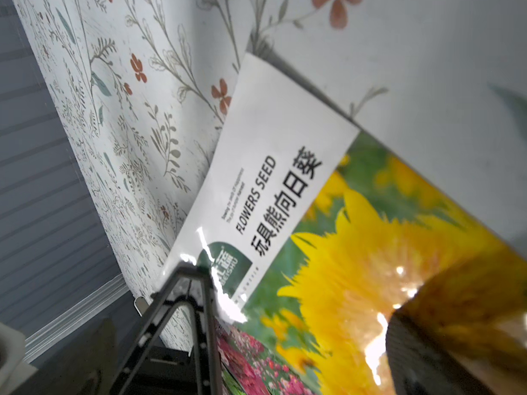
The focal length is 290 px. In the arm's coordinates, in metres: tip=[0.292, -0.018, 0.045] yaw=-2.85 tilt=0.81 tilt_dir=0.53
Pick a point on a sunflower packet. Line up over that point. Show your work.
Sunflower packet: at (329, 240)
Going straight down, the gripper lands at: (322, 265)
Offset right in the image ≈ 0.000 m
Offset up in the image ≈ 0.013 m
Image right, in the arm's axes = (cos(yaw), sin(yaw)) = (cos(-2.85), sin(-2.85)) = (-0.958, -0.287)
Image up, in the arm's axes = (-sin(yaw), cos(yaw)) = (0.287, -0.958)
Move = offset right × image right + offset up × image up = 0.000 × (-0.958, -0.287) + 0.013 × (0.287, -0.958) = (0.004, -0.012) m
Target = tip + move = (0.292, -0.018) + (0.004, -0.012) = (0.296, -0.030) m
Length of the move = √(0.004² + (-0.012)²) = 0.013 m
Lined up before the move (within 0.02 m)? 0.013 < 0.02, so yes
